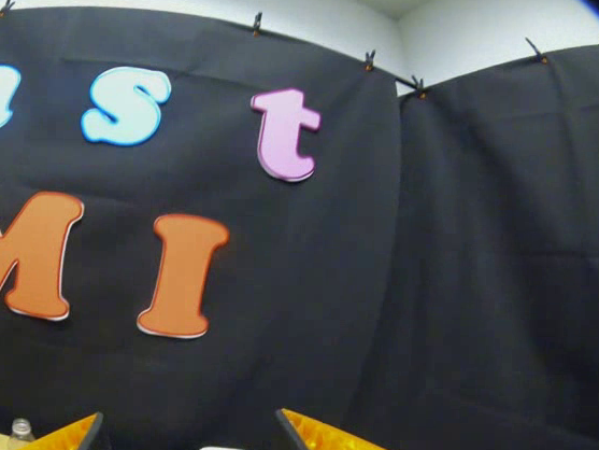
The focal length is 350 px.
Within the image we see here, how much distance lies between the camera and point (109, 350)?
0.593 metres

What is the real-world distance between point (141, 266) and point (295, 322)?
352mm

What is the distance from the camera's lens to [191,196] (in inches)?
26.92

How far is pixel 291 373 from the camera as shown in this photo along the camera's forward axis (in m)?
0.726

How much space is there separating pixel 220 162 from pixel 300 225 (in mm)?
223

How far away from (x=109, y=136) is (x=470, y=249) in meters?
0.794

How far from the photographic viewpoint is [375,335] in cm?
80.8

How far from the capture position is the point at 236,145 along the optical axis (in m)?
0.728

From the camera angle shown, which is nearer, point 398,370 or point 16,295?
point 16,295

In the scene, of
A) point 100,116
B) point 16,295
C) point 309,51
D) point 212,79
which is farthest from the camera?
point 309,51

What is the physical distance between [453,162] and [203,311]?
0.713 m

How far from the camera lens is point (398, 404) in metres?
0.680

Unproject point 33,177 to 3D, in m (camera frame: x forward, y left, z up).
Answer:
(0.566, 0.513, 0.139)

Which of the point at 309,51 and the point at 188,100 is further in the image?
the point at 309,51

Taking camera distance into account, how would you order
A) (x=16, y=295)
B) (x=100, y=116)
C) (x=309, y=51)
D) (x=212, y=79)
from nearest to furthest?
1. (x=16, y=295)
2. (x=100, y=116)
3. (x=212, y=79)
4. (x=309, y=51)

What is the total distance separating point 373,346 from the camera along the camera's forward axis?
803 mm

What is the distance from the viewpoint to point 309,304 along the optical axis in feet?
2.485

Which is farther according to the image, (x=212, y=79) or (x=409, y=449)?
(x=212, y=79)

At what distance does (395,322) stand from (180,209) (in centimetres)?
55.8

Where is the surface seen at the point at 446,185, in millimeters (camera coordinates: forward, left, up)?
(813, -364, 120)

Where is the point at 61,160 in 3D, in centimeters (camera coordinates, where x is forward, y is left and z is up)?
(59.3, 45.7, 17.2)

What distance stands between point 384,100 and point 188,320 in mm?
834

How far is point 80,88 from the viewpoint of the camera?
0.621 meters
